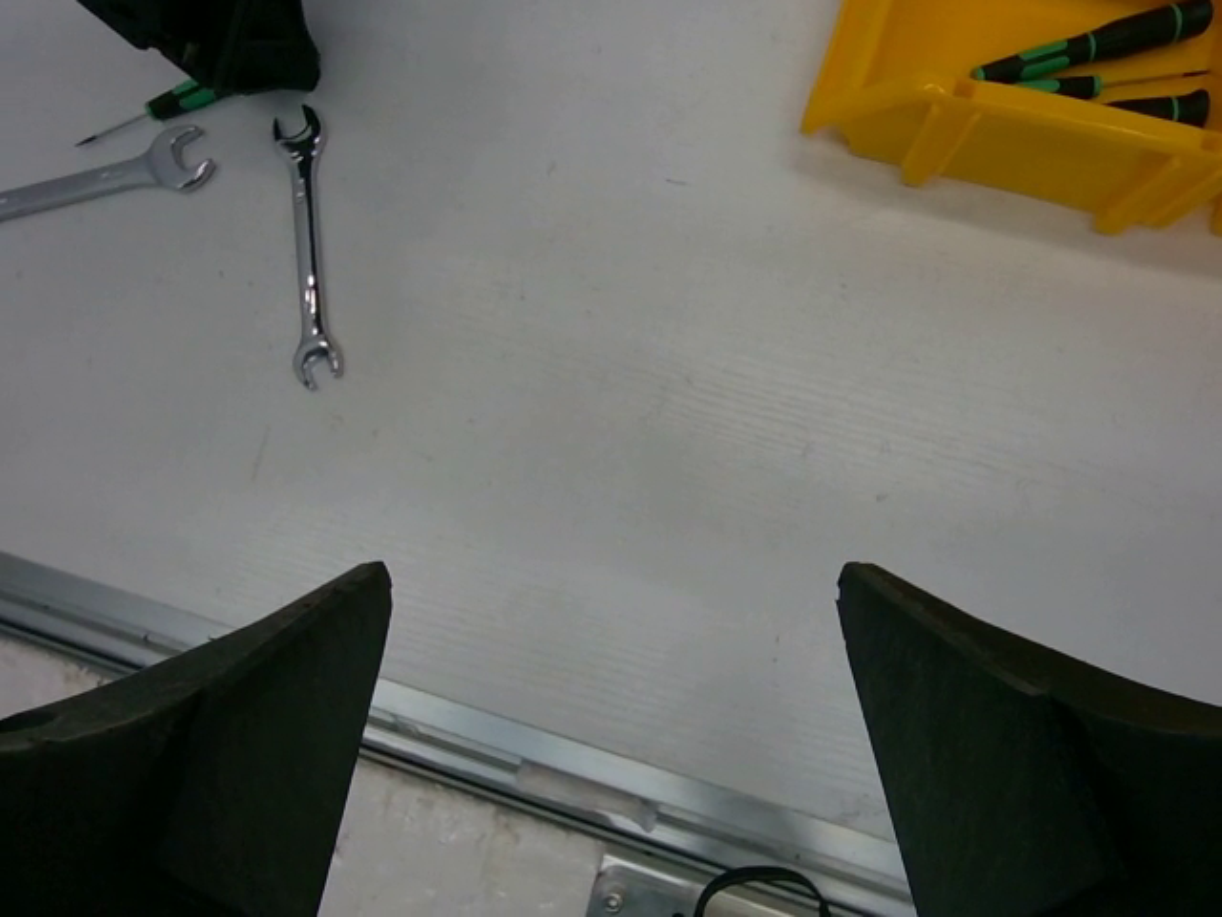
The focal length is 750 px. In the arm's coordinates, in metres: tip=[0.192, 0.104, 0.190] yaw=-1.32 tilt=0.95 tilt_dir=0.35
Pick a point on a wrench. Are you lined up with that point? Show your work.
Wrench: pixel (298, 148)
Where the gripper would land if lowered vertically: (675, 558)
Error right in the image ≈ -0.191 m
Error up in the image ≈ 0.214 m
Image right, in the arm's axes = (cos(yaw), sin(yaw)) = (cos(-1.32), sin(-1.32)) = (0.248, -0.969)
Image up, in the arm's axes = (-sin(yaw), cos(yaw)) = (0.969, 0.248)
Move = error right × image right + error up × image up = -0.191 × (0.248, -0.969) + 0.214 × (0.969, 0.248) = (0.160, 0.238) m
Target = tip + move = (0.192, 0.104) + (0.160, 0.238) = (0.352, 0.342) m
Length of the move = √(0.160² + 0.238²) = 0.287 m
Lined up (within 0.02 m)? 0.287 ≥ 0.02, so no
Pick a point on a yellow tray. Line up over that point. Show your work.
Yellow tray: pixel (898, 90)
Where the gripper would land if lowered vertically: (675, 558)
Error right in the image ≈ 0.093 m
Error up in the image ≈ 0.178 m
Image right, in the arm's axes = (cos(yaw), sin(yaw)) = (cos(-1.32), sin(-1.32)) = (0.248, -0.969)
Image up, in the arm's axes = (-sin(yaw), cos(yaw)) = (0.969, 0.248)
Move = error right × image right + error up × image up = 0.093 × (0.248, -0.969) + 0.178 × (0.969, 0.248) = (0.196, -0.046) m
Target = tip + move = (0.192, 0.104) + (0.196, -0.046) = (0.388, 0.058) m
Length of the move = √(0.196² + (-0.046)²) = 0.201 m
Lined up already (within 0.02 m)? 0.201 ≥ 0.02, so no
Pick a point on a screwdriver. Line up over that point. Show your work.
Screwdriver: pixel (167, 106)
Where the gripper would land if lowered vertically: (675, 558)
Error right in the image ≈ -0.263 m
Error up in the image ≈ 0.241 m
Image right, in the arm's axes = (cos(yaw), sin(yaw)) = (cos(-1.32), sin(-1.32)) = (0.248, -0.969)
Image up, in the arm's axes = (-sin(yaw), cos(yaw)) = (0.969, 0.248)
Move = error right × image right + error up × image up = -0.263 × (0.248, -0.969) + 0.241 × (0.969, 0.248) = (0.168, 0.315) m
Target = tip + move = (0.192, 0.104) + (0.168, 0.315) = (0.360, 0.419) m
Length of the move = √(0.168² + 0.315²) = 0.357 m
Lined up already (within 0.02 m)? 0.357 ≥ 0.02, so no
